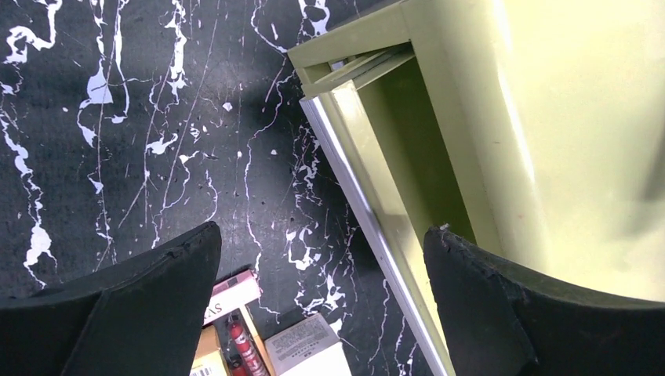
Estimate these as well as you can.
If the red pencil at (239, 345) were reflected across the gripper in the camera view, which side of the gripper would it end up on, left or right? right
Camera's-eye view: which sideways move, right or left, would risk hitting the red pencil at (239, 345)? left
